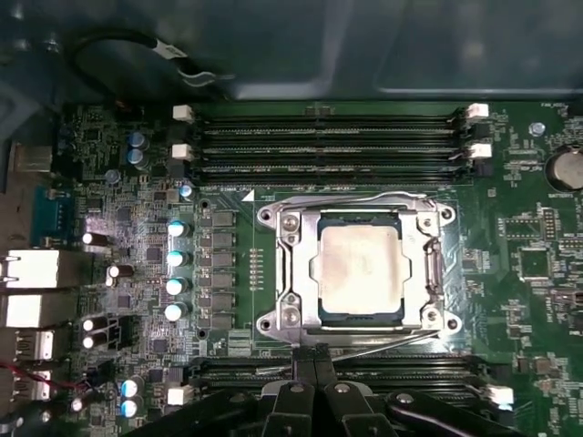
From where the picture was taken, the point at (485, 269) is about 18.5cm away.
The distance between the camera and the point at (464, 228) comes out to 18.8cm.
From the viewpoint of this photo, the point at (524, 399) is 17.8cm away.
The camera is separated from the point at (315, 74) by 17.7cm.
